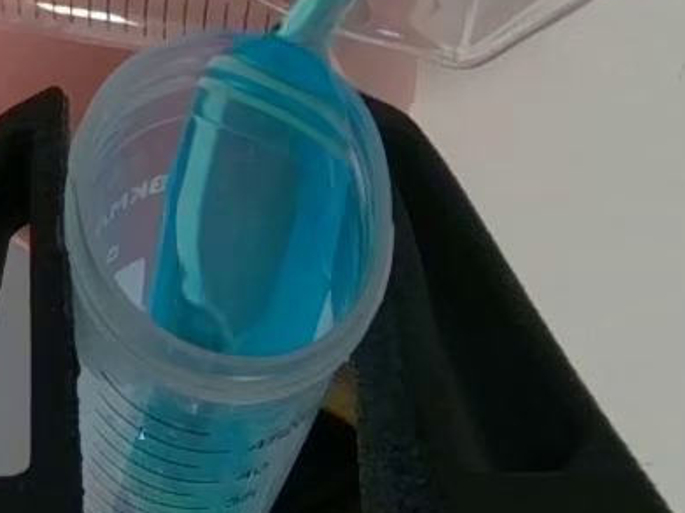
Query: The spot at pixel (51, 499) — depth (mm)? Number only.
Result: 75
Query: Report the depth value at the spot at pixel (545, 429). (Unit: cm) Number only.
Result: 9
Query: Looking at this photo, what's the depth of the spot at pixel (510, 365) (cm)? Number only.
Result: 9
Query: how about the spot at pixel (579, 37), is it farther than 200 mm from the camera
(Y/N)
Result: Y
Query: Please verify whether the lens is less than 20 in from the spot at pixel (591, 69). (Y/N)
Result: Y
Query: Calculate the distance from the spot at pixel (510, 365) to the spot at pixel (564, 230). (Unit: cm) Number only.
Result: 24
